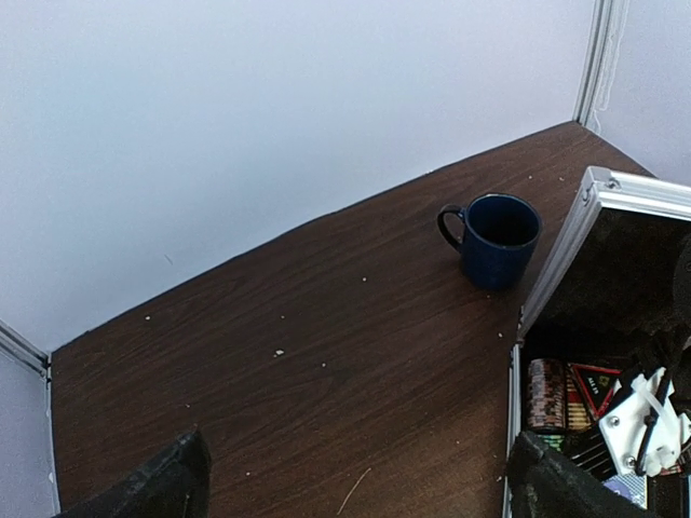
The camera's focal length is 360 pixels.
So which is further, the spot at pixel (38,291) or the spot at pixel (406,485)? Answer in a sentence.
It's the spot at pixel (38,291).

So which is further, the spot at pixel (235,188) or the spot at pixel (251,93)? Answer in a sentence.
It's the spot at pixel (235,188).

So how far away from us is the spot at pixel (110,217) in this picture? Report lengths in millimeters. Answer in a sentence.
The spot at pixel (110,217) sits about 376 millimeters away.

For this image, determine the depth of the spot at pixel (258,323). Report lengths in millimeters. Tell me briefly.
430 millimeters, roughly.

